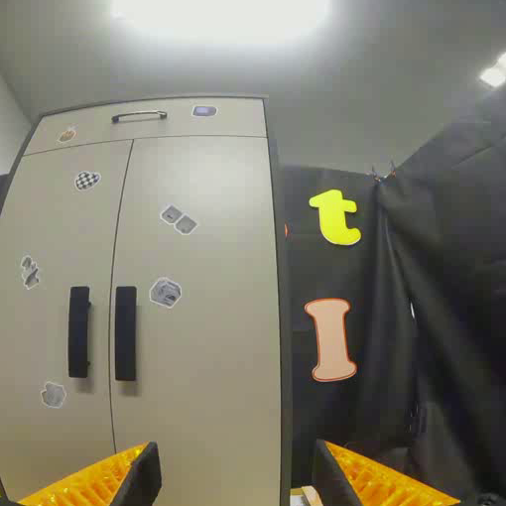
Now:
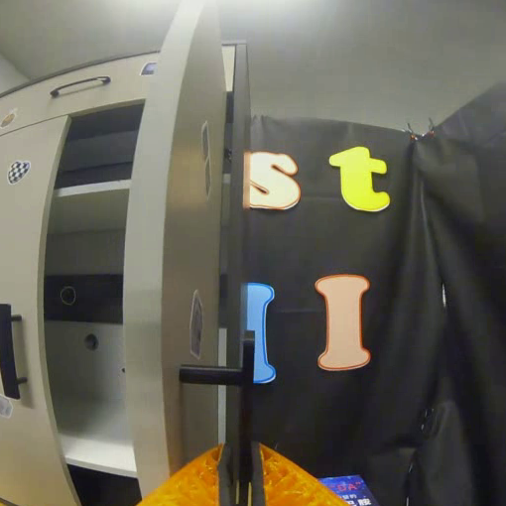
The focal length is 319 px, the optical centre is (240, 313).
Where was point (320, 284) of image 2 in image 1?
[309, 307]
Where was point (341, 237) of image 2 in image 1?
[323, 267]
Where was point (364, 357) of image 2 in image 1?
[351, 369]
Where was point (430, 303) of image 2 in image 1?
[401, 318]
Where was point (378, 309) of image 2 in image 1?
[358, 326]
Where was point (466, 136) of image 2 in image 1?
[422, 173]
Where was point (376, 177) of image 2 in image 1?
[348, 215]
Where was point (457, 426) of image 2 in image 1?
[442, 418]
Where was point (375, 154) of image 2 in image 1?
[346, 195]
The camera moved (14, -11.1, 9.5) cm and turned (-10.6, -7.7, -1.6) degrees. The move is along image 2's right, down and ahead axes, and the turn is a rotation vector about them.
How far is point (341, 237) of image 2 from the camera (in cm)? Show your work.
Match in image 1: (323, 267)
Lens distortion: too large to triangulate
Depth by eye ≈ 91.3 cm
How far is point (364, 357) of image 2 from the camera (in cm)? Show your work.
Match in image 1: (351, 369)
Lens distortion: too large to triangulate
Depth by eye ≈ 91.1 cm
